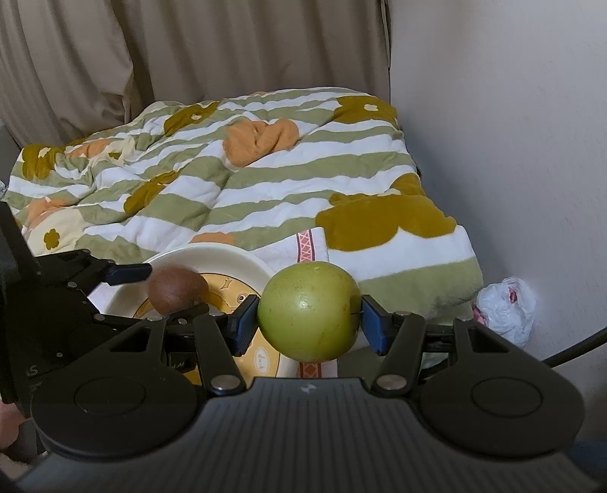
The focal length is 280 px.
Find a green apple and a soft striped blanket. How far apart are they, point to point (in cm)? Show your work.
Green apple: pixel (308, 310), depth ≈ 11.3 cm
Soft striped blanket: pixel (247, 171), depth ≈ 71.3 cm
Offset in the image plane ≈ 24.5 cm
Depth offset = 71.3 - 11.3 = 60.0 cm
Distance = √(offset in the image plane² + depth offset²) = √(24.5² + 60.0²) = 64.8 cm
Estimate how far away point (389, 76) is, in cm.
103.2
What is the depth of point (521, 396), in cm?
4.1
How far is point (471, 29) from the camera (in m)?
0.44
